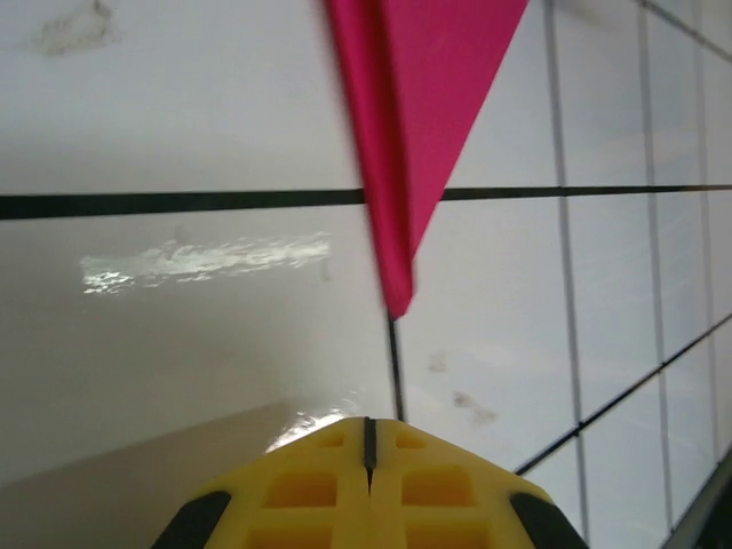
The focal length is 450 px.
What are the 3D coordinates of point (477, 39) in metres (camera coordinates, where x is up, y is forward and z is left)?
(0.079, 0.148, -0.038)

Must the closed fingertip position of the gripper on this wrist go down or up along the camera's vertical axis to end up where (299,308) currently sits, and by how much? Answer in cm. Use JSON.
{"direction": "up", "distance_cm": 2.7}

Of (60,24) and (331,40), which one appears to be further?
(331,40)

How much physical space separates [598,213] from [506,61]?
0.087 metres

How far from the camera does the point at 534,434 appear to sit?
0.169 m

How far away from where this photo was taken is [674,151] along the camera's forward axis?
0.271m

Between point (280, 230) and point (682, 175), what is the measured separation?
28.6cm

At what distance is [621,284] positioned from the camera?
22.0 cm

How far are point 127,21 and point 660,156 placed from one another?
0.275 m

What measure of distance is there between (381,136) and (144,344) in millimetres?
77

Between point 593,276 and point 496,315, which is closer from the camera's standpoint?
point 496,315

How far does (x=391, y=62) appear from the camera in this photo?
4.86 inches

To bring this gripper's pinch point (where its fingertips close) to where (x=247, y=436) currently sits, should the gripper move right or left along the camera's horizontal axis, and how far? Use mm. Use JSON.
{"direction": "left", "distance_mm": 26}

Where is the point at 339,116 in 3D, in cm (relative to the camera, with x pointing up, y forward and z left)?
(4.0, 11.2, 0.6)

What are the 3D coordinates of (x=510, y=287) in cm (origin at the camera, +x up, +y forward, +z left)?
(-0.4, 15.9, -5.2)

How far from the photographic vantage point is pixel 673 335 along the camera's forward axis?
268mm

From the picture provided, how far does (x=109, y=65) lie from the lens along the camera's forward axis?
0.080 m

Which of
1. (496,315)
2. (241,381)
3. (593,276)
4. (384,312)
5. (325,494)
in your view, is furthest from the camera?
(593,276)

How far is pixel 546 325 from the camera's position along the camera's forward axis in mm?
174

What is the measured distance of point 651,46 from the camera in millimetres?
248

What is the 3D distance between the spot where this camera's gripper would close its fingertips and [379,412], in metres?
0.027

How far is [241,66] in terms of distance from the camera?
9.6 cm

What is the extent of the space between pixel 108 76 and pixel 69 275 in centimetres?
3.6

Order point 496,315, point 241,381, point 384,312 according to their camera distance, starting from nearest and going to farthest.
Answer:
point 241,381 → point 384,312 → point 496,315

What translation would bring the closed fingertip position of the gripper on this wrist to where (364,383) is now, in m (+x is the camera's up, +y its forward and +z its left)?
(0.007, 0.023, 0.001)

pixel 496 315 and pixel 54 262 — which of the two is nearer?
pixel 54 262

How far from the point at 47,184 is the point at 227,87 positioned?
0.039 meters
